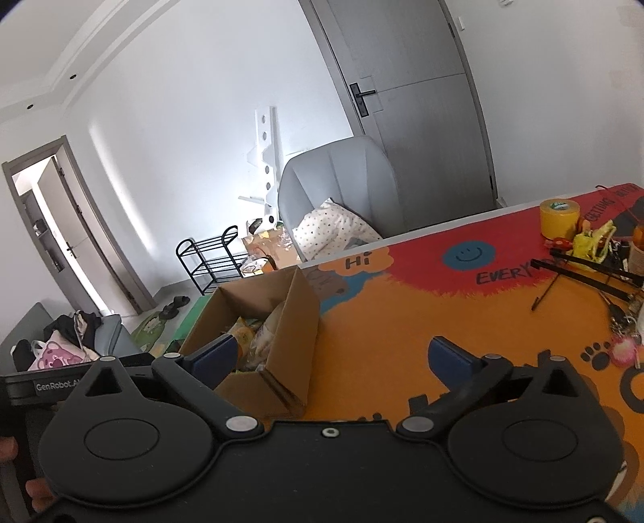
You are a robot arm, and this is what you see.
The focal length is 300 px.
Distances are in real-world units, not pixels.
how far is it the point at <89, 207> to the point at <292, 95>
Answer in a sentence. The point at <89, 207> and the point at <292, 95> sit about 2.18 m from each other.
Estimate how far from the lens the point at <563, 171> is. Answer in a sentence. From the viewpoint of this photo, the point at <563, 171> is 0.87 m away.
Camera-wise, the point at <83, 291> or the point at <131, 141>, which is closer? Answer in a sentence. In the depth comparison of the point at <83, 291> and the point at <131, 141>, the closer one is the point at <131, 141>.
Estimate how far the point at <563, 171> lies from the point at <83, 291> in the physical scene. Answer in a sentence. The actual distance between the point at <83, 291> and the point at <563, 171> is close to 4.47 m.
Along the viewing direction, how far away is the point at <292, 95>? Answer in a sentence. In camera coordinates, the point at <292, 95> has a depth of 1.74 m.
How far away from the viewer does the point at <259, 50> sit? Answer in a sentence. The point at <259, 50> sits 1.58 m from the camera.
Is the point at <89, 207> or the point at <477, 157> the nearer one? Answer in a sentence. Of the two, the point at <89, 207> and the point at <477, 157>, the one nearest the camera is the point at <477, 157>.
